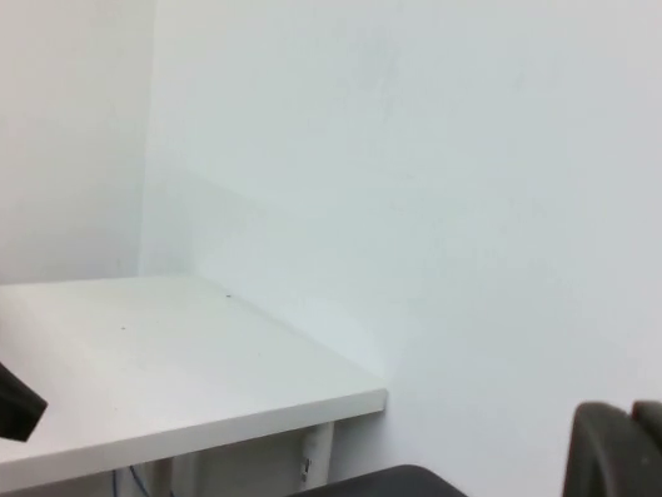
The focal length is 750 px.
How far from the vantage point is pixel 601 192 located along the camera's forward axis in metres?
0.671

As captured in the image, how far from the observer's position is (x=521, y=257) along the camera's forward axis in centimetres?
75.0

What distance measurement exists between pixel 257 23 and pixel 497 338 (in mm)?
581

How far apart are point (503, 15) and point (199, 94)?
0.630 meters

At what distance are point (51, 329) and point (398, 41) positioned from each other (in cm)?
58.4

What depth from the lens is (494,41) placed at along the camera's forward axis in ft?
2.443

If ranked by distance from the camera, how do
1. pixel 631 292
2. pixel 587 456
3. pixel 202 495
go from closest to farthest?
pixel 587 456 → pixel 631 292 → pixel 202 495

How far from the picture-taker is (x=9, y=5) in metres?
1.160

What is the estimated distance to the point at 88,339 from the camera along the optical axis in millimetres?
986

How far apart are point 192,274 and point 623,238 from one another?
32.12 inches

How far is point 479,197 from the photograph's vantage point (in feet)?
2.572

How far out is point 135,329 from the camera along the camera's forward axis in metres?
1.034

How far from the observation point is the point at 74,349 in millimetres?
952

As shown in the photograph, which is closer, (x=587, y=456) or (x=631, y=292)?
(x=587, y=456)

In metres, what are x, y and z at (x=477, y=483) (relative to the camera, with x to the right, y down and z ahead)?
(0.158, 0.255, 0.828)

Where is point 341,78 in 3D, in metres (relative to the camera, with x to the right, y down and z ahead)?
(0.012, -0.213, 0.946)

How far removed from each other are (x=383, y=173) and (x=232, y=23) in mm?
403

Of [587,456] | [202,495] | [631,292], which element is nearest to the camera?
[587,456]

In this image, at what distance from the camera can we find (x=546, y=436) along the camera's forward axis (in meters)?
0.750

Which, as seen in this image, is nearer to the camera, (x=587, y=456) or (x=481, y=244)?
(x=587, y=456)

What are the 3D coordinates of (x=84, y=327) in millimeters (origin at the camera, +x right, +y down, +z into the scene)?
(-336, 108, 1028)

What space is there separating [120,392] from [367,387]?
291mm

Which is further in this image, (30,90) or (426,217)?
(30,90)
